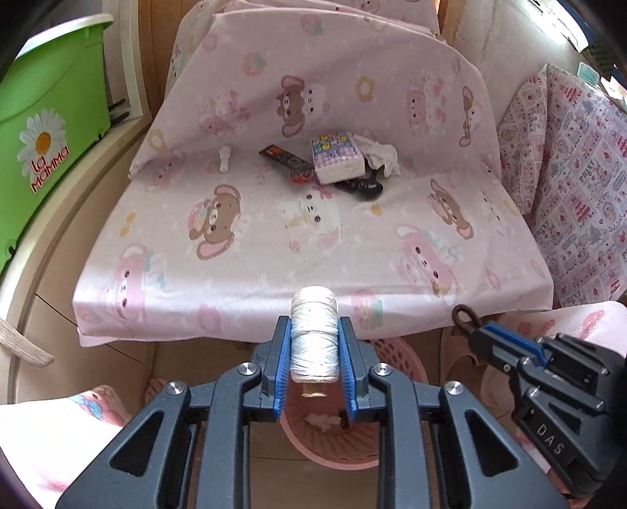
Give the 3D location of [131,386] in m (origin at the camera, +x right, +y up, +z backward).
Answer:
(-0.390, -0.270, -0.358)

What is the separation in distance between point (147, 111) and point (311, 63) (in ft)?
1.333

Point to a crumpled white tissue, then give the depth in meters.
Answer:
[382,155], 0.269 meters

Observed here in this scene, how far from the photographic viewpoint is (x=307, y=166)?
0.233 m

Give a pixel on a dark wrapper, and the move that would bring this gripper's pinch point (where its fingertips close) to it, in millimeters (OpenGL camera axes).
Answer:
[284, 159], offset (-30, 148, -117)

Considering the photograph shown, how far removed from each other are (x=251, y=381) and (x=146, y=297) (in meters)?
0.138

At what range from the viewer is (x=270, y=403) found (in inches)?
2.65

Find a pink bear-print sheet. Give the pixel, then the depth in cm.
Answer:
[274, 243], 19.9 cm

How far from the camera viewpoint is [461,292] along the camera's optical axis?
186 mm

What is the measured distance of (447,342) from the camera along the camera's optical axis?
1.831 feet

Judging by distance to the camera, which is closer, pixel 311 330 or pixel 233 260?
pixel 311 330

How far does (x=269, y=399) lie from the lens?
2.72 inches

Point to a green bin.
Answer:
(43, 129)

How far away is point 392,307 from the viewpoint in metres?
0.174

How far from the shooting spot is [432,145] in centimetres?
28.6

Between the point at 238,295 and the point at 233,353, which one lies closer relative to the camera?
the point at 238,295

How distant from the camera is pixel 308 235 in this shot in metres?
0.207

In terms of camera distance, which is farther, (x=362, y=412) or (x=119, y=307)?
(x=119, y=307)

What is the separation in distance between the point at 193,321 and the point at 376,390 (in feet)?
0.454

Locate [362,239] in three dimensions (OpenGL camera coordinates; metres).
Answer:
(0.045, 0.020, -0.211)

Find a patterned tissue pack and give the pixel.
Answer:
(337, 159)

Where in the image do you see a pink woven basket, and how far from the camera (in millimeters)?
[396,356], 387 millimeters

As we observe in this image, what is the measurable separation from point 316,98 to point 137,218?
251mm
